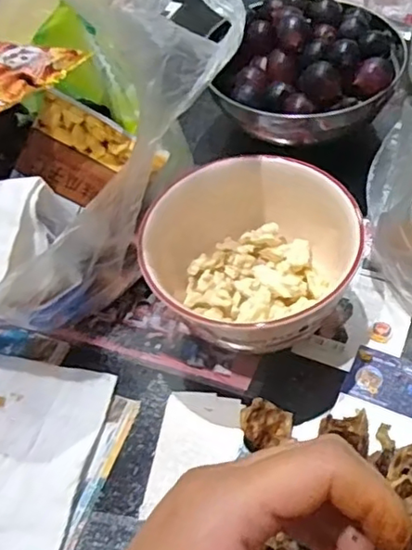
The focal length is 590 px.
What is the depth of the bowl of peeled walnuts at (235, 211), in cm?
33.8
